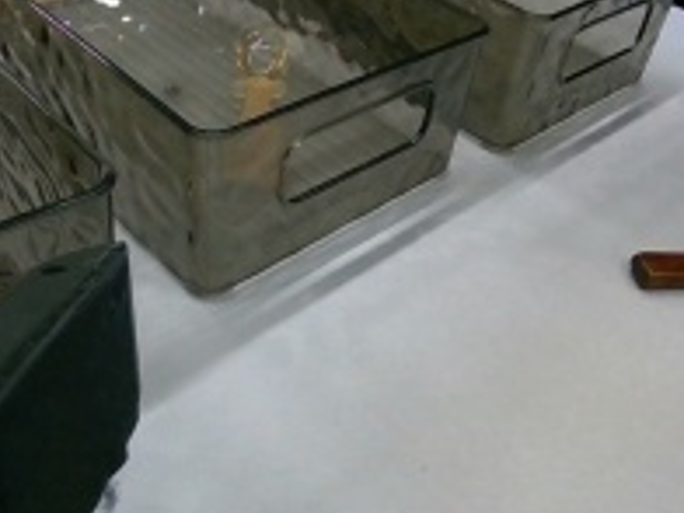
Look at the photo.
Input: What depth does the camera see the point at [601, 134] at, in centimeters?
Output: Approximately 41.4 cm.
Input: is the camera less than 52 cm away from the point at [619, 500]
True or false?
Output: true
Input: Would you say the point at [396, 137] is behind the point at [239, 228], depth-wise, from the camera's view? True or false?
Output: true
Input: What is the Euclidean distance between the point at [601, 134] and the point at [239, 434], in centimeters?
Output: It's about 27.3 cm.
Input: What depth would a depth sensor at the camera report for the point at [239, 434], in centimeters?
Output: It's about 24.9 cm away.
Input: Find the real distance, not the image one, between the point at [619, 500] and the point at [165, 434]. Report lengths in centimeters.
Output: I get 14.8 cm.
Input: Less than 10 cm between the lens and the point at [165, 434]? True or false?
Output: false
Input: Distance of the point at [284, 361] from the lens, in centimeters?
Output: Maybe 27.3 cm.
